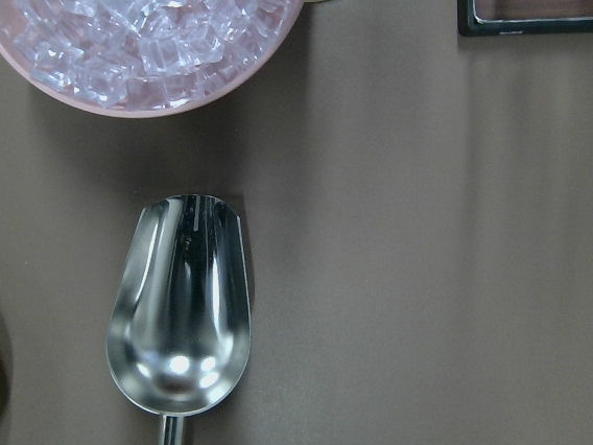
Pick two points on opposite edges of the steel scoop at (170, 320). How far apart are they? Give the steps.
Physical size: about 9.4 cm
Endpoints: (111, 320), (248, 320)
Apparent size = 248 - 111 = 137 px
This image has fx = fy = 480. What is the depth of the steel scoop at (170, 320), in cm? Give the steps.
Depth = focal length * physical size / apparent size = 480 * 9.4 / 137 = 32.9 cm
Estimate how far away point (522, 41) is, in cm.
34.6
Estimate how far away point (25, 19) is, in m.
0.291
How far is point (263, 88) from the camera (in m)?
0.356
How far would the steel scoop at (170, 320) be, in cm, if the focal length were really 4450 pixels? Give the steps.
Depth = focal length * physical size / apparent size = 4450 * 9.4 / 137 = 305.3 cm
